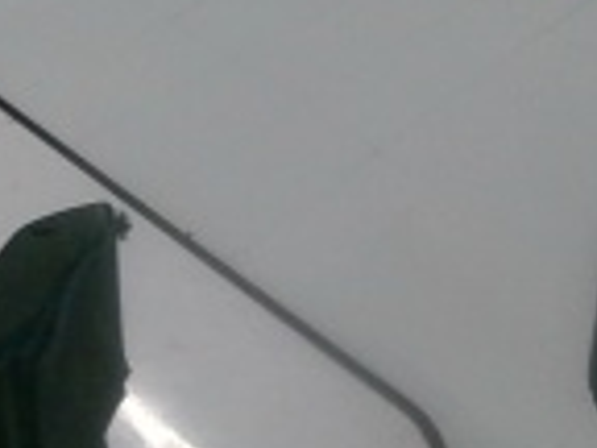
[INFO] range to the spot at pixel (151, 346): 0.204 m
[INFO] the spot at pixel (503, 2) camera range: 0.342 m
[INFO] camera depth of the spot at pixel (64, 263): 0.084 m
